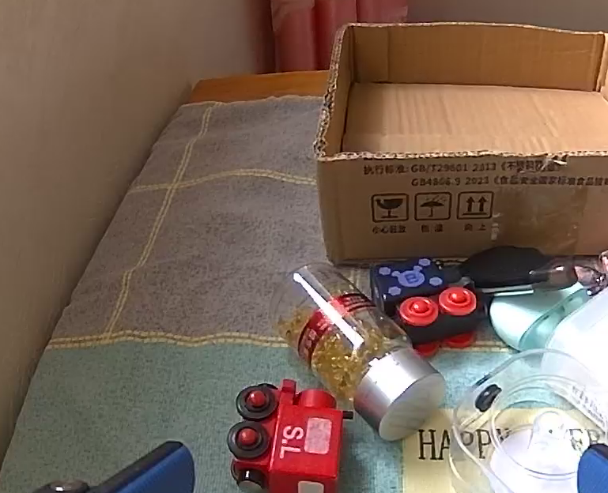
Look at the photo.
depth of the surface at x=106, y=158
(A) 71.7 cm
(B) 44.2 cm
B
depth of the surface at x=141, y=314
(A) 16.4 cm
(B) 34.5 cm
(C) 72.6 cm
B
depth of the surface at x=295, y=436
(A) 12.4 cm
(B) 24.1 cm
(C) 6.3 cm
B
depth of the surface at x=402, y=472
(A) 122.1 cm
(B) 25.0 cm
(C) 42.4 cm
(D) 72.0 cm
B
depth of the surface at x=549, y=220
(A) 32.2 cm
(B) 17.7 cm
A
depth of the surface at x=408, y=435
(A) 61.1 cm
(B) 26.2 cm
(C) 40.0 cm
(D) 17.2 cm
B
